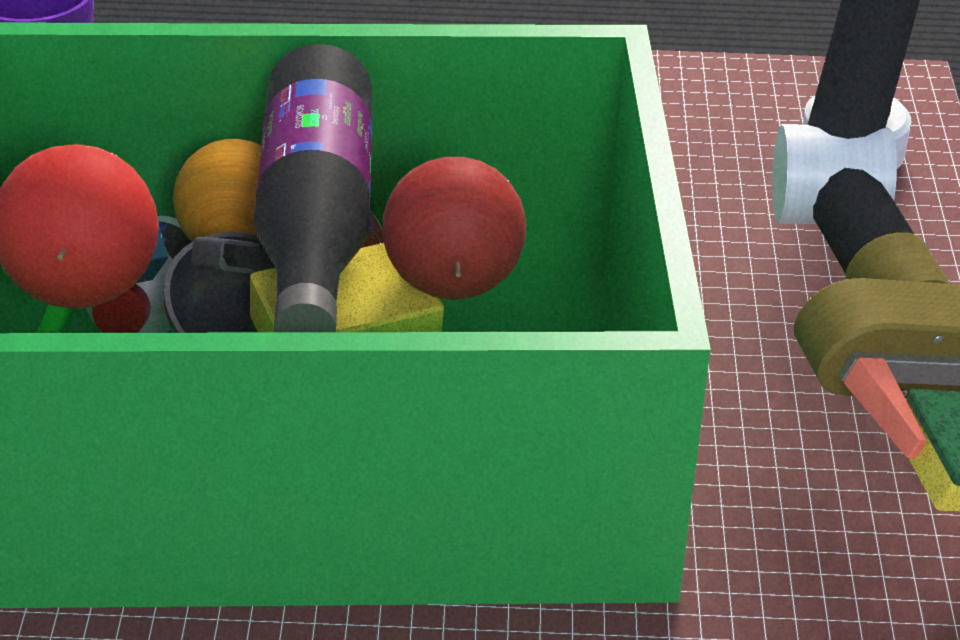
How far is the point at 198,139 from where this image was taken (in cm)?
119.2

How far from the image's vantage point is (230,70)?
1163 millimetres

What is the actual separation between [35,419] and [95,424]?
2.8cm

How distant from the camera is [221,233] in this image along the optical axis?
1092 millimetres

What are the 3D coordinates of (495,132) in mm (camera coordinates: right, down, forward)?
(9, -112, 1196)

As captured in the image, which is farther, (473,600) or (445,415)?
(473,600)

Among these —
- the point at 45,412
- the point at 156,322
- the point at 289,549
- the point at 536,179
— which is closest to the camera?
the point at 45,412

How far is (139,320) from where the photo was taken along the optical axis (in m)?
1.098

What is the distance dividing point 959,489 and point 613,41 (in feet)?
1.188

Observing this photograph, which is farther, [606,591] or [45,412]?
[606,591]

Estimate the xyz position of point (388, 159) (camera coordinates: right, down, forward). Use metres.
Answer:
(-0.055, -0.097, 1.206)

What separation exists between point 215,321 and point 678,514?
0.909 ft

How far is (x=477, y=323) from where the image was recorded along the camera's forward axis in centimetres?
121.4

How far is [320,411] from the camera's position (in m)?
0.950

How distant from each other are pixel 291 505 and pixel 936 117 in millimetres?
642

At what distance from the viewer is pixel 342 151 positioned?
3.431 feet

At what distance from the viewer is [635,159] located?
111.2 centimetres
